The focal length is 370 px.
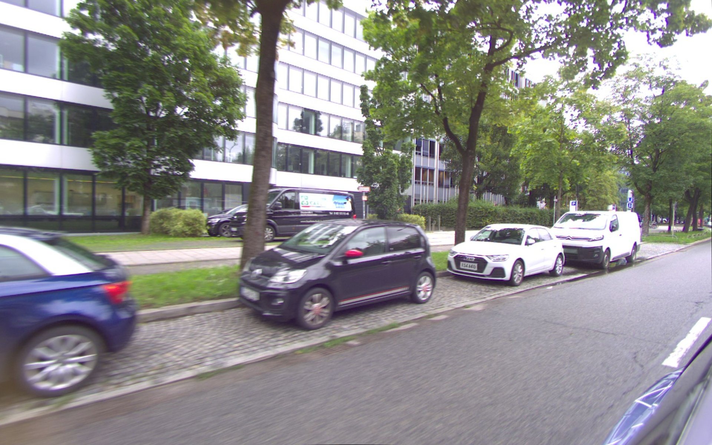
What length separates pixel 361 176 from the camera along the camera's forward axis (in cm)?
2887

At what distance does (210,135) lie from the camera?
69.6 feet

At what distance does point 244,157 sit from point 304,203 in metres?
11.6

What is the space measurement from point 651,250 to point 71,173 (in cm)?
3029

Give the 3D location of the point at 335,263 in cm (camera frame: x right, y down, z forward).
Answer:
(-23, 63, 529)

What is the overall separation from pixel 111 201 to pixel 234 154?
8.50 metres

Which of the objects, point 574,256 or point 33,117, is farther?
point 33,117

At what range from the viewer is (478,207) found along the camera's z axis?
3307 centimetres

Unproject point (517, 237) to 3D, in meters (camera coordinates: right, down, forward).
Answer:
(4.18, 0.47, 9.26)

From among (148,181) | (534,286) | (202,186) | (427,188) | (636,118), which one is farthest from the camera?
(427,188)

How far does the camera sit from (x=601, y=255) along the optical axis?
1185cm

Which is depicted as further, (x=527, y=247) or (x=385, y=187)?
(x=385, y=187)

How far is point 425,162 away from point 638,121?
62.3ft

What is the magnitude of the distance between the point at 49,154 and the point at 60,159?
50cm

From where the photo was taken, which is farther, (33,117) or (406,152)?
(406,152)

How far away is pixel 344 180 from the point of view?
110 feet

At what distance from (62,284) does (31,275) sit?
0.23m

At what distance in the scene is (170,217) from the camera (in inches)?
703

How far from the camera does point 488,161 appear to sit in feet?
113

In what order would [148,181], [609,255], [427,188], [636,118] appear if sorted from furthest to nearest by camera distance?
[427,188], [636,118], [148,181], [609,255]

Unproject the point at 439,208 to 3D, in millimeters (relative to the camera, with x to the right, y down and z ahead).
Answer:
(8708, -956, 36060)

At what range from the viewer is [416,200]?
40.4 meters

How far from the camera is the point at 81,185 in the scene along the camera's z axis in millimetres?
19925
